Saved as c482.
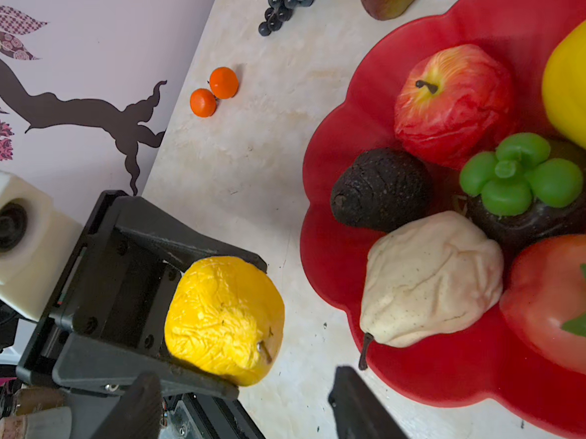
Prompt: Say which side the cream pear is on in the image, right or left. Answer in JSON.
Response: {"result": "right"}

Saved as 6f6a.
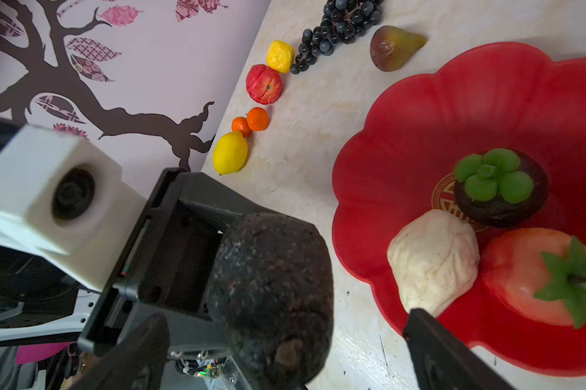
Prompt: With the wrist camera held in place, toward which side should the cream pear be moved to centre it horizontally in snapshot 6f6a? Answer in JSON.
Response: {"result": "left"}

